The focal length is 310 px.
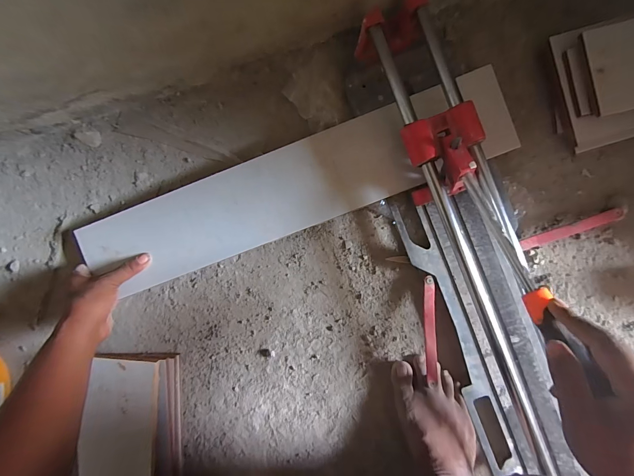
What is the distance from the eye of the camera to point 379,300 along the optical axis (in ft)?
1.471

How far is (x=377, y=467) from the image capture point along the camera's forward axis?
459mm

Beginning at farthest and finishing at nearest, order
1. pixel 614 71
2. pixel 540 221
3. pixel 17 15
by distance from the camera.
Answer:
1. pixel 540 221
2. pixel 614 71
3. pixel 17 15

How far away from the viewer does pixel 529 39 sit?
433mm

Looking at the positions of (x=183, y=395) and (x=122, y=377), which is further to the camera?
(x=183, y=395)

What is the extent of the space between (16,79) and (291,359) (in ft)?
1.554

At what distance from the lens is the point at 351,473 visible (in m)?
0.459

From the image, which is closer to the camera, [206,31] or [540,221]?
[206,31]

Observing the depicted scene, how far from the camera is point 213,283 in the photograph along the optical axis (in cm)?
46.5

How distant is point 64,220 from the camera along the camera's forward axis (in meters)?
0.475

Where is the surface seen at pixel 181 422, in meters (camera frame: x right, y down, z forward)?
(-0.202, 0.277, 0.469)

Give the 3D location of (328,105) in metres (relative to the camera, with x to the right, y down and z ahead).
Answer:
(0.016, -0.178, 0.420)

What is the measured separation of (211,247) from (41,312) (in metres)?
0.299

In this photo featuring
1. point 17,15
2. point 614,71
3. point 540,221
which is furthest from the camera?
point 540,221

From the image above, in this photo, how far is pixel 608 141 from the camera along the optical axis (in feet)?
1.330

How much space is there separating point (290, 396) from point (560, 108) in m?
0.537

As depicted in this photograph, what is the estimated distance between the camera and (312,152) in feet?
1.377

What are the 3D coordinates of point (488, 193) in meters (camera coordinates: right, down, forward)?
(0.195, -0.050, 0.356)

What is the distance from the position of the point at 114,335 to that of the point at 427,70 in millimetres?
591

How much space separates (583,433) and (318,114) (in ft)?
1.351

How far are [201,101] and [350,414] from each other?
0.502 metres

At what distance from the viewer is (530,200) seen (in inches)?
16.99

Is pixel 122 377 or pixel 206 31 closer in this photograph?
pixel 206 31
